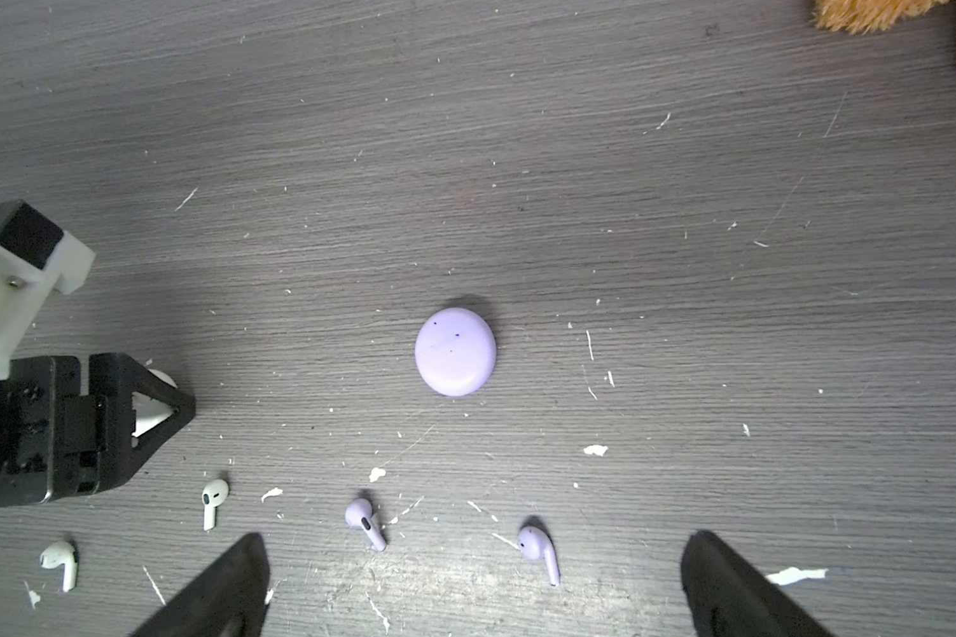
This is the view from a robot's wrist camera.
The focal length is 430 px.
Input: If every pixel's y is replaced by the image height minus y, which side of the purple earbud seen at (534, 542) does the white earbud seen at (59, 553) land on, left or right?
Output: left
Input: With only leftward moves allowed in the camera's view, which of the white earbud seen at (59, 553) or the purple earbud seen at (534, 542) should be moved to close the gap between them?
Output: the purple earbud
